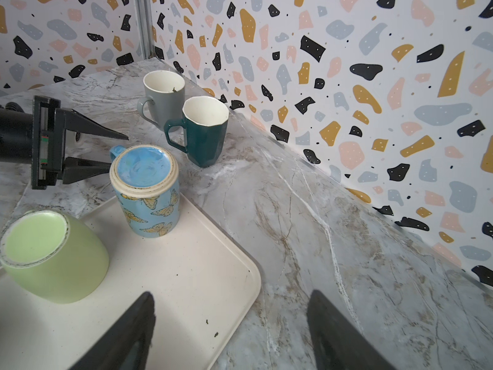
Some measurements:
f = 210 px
**Question:** Suppose another picture is butted against this photo's right edge. Is the blue butterfly mug nearer that shared border than the opposite edge?
**Answer:** No.

**Question:** Would a gripper entering from the left border of the photo reach the blue butterfly mug sooner than one entering from the right border?
**Answer:** Yes.

